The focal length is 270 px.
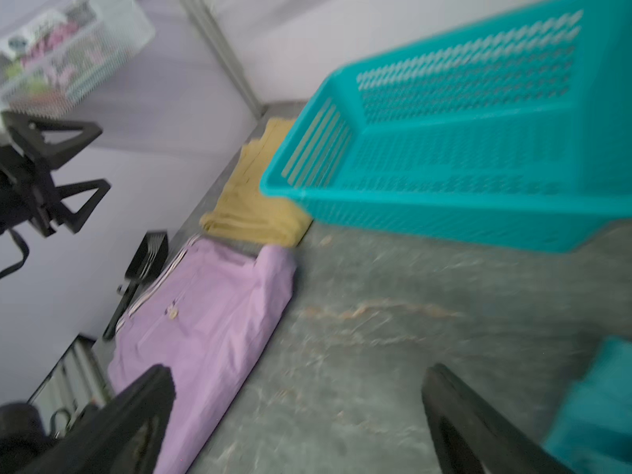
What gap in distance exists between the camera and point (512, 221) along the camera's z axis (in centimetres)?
23.4

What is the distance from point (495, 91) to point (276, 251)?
0.351 m

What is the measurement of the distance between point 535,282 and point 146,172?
709mm

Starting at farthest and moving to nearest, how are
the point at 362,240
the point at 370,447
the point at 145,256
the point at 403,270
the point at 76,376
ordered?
the point at 145,256
the point at 76,376
the point at 362,240
the point at 403,270
the point at 370,447

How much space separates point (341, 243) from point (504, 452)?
0.310m

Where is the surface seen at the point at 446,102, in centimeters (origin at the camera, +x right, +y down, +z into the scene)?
(18.7, -18.3, 40.3)

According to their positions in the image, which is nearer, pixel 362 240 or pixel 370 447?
pixel 370 447

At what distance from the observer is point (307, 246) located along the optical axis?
0.398 metres

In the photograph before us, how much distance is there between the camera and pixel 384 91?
0.423m

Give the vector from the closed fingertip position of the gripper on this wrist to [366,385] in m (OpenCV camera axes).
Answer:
(0.052, 0.083, 0.168)

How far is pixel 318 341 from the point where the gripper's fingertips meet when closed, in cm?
22.2

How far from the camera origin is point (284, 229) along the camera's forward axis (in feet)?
1.326

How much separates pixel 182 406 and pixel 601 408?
1.251 ft

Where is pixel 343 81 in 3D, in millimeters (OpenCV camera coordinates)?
(42, -227, 417)

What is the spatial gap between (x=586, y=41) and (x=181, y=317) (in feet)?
1.983

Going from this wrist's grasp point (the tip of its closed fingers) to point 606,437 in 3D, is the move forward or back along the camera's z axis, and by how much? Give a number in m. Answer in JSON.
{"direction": "forward", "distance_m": 0.080}

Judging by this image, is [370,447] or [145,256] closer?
[370,447]

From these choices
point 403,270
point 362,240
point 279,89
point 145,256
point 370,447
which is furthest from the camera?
point 279,89

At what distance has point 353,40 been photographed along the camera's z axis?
538mm

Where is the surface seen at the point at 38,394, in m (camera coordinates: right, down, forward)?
(-0.575, 0.303, 0.499)

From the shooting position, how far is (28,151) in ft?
0.730

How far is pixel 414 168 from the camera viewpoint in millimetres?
395

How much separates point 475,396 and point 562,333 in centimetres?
21.1

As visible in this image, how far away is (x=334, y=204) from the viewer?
0.312m

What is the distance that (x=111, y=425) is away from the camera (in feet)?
0.204

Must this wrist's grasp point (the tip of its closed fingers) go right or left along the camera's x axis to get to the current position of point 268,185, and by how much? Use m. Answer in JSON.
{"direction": "left", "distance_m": 0.059}

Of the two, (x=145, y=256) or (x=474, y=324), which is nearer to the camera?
(x=474, y=324)
